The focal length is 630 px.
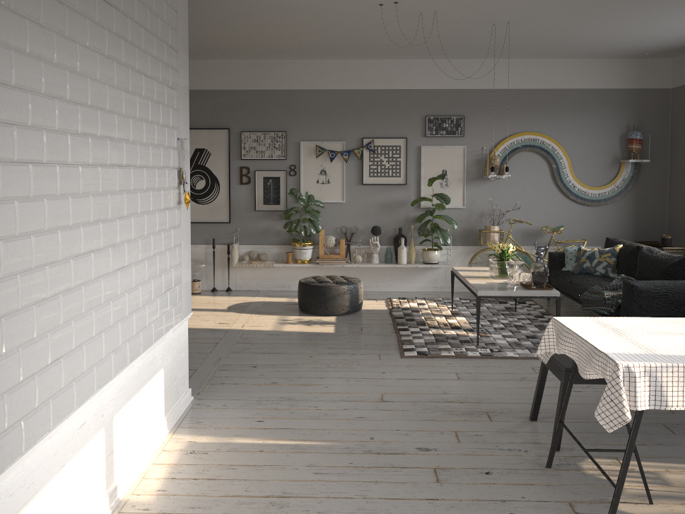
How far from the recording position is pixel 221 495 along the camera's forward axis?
3.05 m

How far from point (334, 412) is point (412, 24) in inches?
153

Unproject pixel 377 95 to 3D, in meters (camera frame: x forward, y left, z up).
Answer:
(7.95, -0.45, 2.09)

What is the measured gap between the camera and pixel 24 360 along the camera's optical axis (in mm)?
2077

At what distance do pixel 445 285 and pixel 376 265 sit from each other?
3.29ft

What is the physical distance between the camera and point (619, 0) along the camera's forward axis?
17.0ft

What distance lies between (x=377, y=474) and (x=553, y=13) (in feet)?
14.5

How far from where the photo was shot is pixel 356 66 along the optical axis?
25.9 ft

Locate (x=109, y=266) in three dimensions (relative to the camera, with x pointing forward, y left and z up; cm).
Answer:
(277, 103, -4)

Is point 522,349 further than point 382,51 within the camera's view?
No

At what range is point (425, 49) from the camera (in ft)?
23.8

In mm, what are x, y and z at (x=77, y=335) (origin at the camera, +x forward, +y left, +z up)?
(2470, 1040, -306)

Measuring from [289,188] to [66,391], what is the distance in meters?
5.90

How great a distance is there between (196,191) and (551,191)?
15.1 feet

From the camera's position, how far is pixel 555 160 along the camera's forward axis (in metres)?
7.98

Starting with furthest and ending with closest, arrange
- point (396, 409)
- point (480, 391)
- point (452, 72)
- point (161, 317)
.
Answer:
point (452, 72)
point (480, 391)
point (396, 409)
point (161, 317)

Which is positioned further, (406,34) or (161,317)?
(406,34)

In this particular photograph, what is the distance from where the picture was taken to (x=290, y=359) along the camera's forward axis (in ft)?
17.1

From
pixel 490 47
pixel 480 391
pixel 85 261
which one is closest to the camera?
pixel 85 261

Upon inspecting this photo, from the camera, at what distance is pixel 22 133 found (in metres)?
2.01

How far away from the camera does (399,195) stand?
811 cm

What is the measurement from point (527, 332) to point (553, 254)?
5.96 ft

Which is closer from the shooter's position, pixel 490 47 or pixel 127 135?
pixel 127 135
